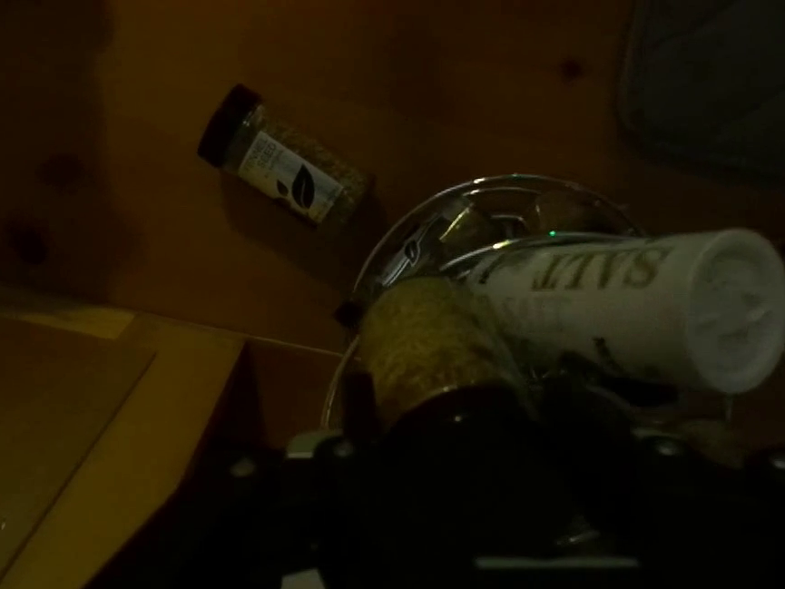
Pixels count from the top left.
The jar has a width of 0.037 m.
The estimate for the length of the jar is 0.089 m.
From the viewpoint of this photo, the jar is 0.348 m away.
